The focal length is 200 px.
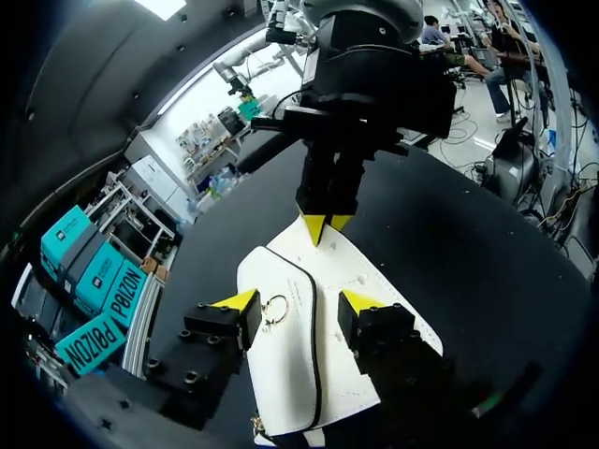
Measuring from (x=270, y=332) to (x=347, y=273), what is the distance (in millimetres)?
74

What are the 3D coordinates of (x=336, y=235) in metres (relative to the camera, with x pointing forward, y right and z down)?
(0.172, 0.033, 0.011)

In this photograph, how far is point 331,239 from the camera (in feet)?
0.57

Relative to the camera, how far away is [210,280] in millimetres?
354

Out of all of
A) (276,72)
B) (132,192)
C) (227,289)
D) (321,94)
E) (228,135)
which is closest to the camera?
(321,94)

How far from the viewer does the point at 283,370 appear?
10.8 centimetres

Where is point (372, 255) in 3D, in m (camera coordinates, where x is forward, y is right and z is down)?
(0.194, 0.076, 0.034)

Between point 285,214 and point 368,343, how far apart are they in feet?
0.96

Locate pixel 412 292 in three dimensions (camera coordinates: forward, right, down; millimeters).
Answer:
(143, 97, 60)

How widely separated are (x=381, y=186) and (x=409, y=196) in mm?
50

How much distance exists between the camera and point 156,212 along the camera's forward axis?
3.24 meters

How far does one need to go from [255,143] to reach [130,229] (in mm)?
2997

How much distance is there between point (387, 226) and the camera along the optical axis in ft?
0.67

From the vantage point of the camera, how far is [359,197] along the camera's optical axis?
0.27 m

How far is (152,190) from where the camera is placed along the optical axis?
10.570 ft

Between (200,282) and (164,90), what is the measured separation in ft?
17.39

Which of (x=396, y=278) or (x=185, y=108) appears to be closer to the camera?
(x=396, y=278)

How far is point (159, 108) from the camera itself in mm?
3454

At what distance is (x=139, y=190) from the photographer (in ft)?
10.19

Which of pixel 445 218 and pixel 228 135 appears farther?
pixel 228 135

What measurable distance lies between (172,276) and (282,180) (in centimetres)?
44.5

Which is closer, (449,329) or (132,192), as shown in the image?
(449,329)

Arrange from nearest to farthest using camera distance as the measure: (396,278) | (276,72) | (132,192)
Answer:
(396,278) < (132,192) < (276,72)
